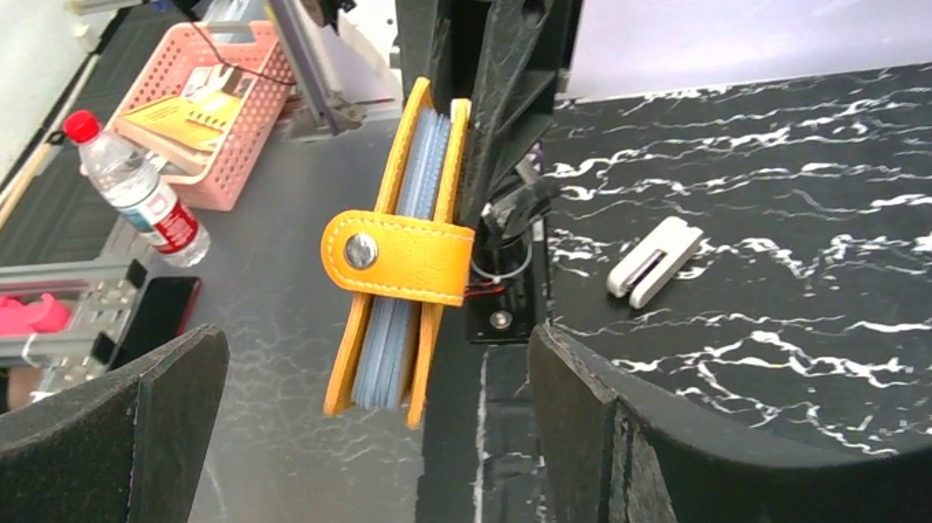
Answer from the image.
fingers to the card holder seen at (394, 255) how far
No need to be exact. around 0.02m
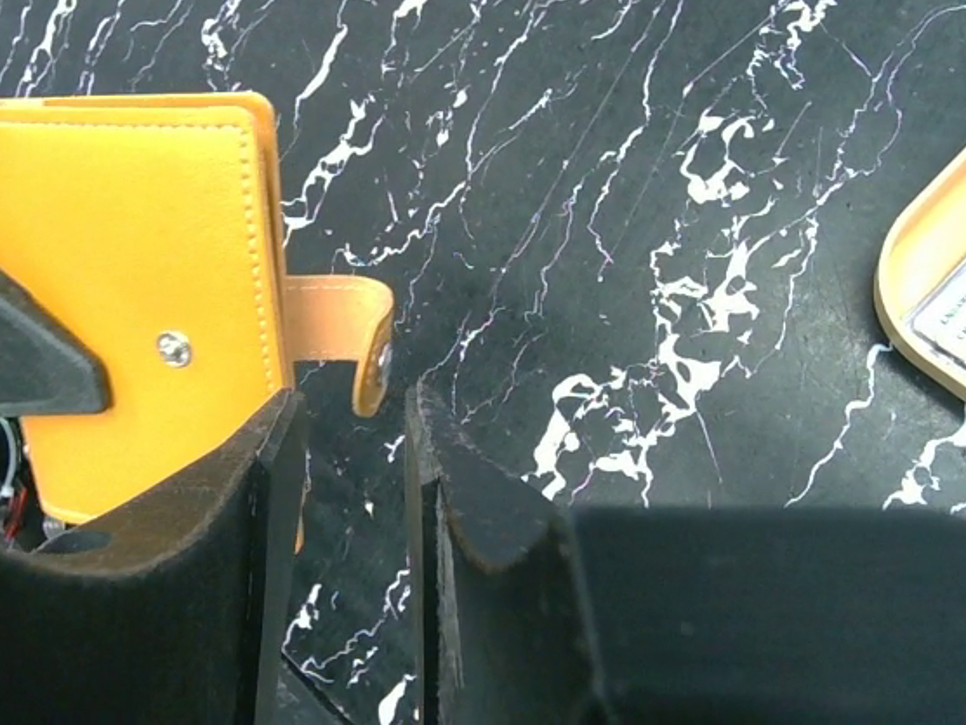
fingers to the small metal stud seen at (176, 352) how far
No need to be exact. around 0.04m
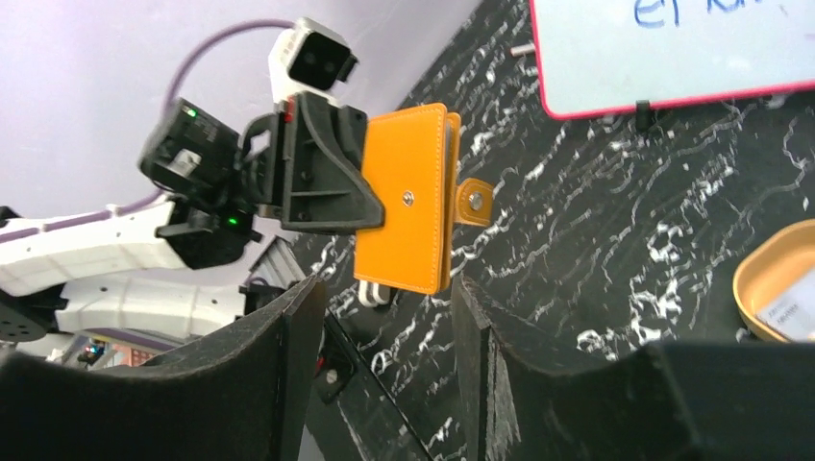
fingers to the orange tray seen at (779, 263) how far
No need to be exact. around 0.36m
